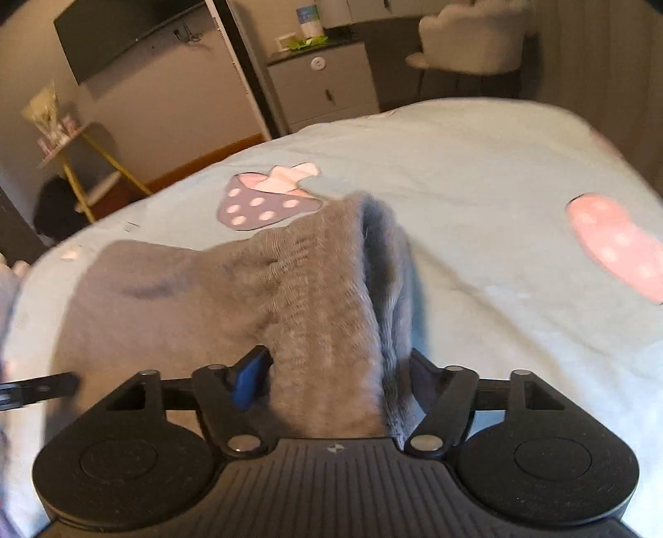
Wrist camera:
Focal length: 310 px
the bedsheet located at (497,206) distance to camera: 0.25 metres
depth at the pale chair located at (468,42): 0.76 metres
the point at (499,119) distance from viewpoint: 0.35 metres
